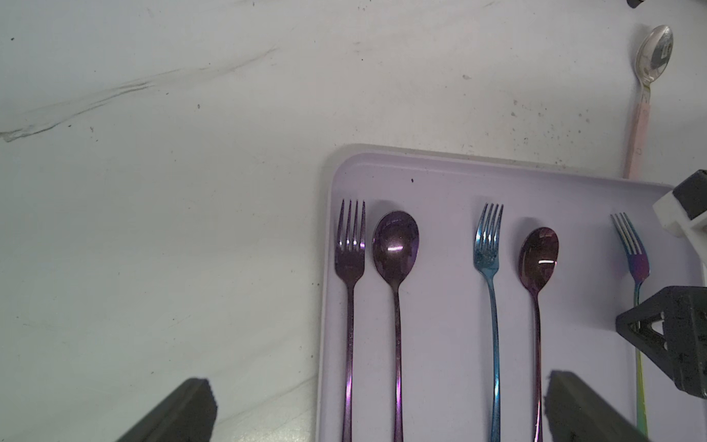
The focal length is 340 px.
[INFO] the spot at pixel (505, 355) z distance from camera: 30.0 centimeters.
[INFO] distance from camera to the spot at pixel (588, 140): 35.5 centimeters.
[INFO] which nearer the spot at pixel (552, 154) or the spot at pixel (276, 407): The spot at pixel (276, 407).
[INFO] the spot at pixel (40, 154) distance to camera: 23.4 centimeters.
